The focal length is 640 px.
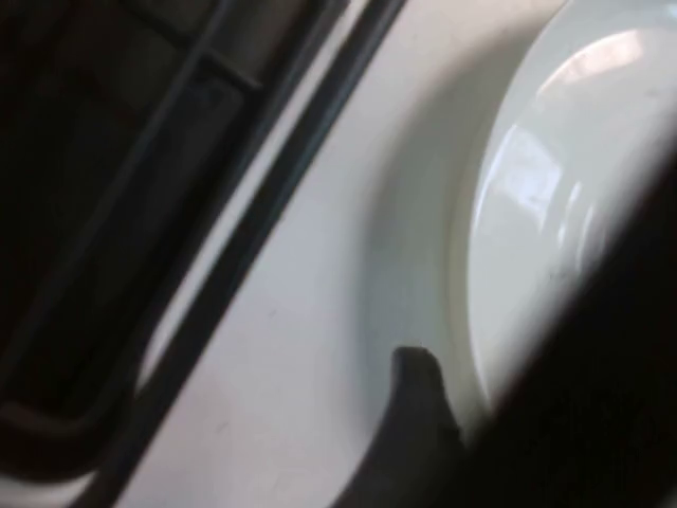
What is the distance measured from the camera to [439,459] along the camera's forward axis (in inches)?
2.76

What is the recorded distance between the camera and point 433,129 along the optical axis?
16.7 cm

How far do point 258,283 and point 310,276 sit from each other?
0.013 m

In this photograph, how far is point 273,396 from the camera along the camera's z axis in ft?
0.495

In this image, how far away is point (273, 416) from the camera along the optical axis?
15.1 cm

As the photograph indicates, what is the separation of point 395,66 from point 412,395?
0.333ft

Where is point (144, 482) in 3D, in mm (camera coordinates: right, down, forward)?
(-41, 48, 141)

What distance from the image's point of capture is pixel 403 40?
0.165m

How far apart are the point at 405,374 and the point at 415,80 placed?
94 mm

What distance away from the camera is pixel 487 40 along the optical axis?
17.4 centimetres

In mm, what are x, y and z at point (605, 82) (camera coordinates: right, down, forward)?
(79, -52, 187)

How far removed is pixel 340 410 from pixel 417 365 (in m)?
0.060

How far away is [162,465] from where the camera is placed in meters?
0.142

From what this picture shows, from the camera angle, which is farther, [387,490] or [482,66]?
[482,66]

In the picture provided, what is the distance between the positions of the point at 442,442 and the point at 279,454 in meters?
0.084

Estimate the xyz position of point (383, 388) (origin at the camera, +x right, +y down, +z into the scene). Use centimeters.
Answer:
(1.3, 3.2, 16.0)

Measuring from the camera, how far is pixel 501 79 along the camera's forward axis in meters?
0.175

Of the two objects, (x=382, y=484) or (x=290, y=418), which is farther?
(x=290, y=418)

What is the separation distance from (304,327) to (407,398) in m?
0.067

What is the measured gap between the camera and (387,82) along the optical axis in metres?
0.163
